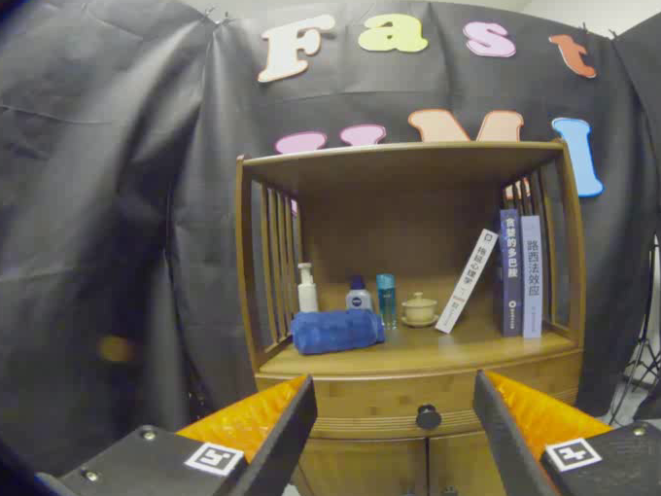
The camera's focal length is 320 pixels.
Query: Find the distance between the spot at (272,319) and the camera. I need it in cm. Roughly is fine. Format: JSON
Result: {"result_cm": 59}
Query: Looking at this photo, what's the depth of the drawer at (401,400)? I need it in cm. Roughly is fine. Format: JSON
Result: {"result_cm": 42}
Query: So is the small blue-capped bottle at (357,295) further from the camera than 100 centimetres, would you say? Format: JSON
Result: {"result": false}
